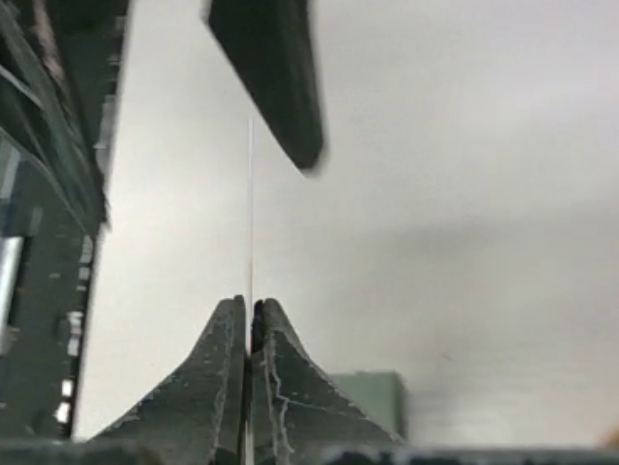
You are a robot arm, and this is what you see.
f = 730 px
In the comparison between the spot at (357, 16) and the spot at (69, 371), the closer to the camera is the spot at (69, 371).
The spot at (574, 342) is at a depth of 0.29 metres.
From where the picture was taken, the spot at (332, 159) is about 0.36 metres away.
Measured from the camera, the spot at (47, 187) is 0.41 metres away.
